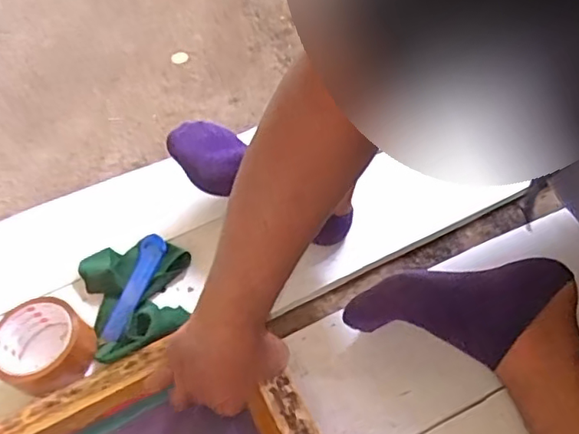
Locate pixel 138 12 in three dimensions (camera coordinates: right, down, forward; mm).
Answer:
(-241, -327, 933)

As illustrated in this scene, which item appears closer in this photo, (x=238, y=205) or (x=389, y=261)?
(x=238, y=205)

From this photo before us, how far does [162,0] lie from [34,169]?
345 millimetres

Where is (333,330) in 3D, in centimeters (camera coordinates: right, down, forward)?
(4.9, 12.5, 62.5)

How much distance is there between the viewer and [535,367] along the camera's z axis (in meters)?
0.523

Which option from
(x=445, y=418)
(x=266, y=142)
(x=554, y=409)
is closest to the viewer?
(x=266, y=142)

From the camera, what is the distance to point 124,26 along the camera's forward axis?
0.919m

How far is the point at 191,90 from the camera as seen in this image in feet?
2.933

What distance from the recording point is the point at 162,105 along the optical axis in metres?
0.864

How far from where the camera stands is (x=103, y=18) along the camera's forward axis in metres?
0.927

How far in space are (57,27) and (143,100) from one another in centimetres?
24.4

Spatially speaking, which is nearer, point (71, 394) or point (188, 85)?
point (71, 394)

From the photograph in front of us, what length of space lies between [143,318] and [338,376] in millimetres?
230

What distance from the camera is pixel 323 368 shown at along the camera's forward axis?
602 mm

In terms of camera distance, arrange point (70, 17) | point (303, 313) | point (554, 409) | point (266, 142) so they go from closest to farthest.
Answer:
point (266, 142), point (554, 409), point (303, 313), point (70, 17)

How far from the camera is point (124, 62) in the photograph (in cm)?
89.9

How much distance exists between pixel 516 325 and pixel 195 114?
546 millimetres

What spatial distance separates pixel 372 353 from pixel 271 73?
478 millimetres

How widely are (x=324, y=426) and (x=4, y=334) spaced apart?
0.350 meters

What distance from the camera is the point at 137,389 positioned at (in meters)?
0.586

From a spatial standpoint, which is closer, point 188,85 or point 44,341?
point 44,341

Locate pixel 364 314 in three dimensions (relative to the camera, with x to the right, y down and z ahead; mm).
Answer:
(75, 98, 570)

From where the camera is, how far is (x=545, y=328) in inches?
21.16
